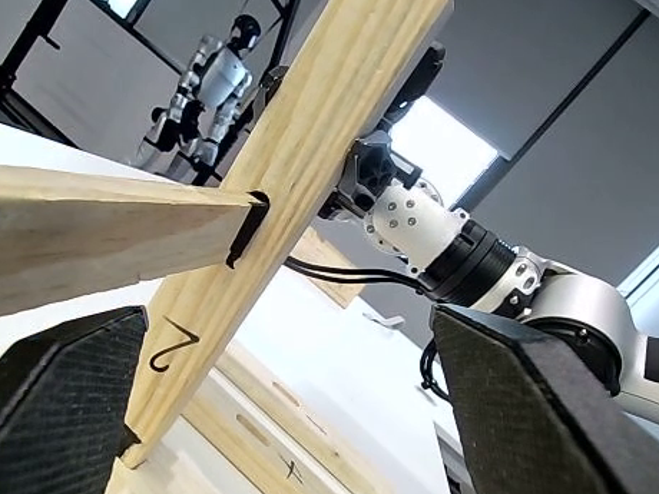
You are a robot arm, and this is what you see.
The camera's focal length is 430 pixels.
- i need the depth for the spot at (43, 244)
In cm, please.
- Around 7.9 centimetres.
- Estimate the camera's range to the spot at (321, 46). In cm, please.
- The camera is 19.9 centimetres from the spot at (321, 46).
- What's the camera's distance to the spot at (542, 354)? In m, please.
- I'd say 0.067 metres.
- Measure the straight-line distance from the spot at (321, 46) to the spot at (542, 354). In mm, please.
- Best guess: 172 millimetres.
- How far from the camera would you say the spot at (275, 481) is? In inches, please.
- It's about 10.5 inches away.
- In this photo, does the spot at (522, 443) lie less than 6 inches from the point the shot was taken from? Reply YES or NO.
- YES
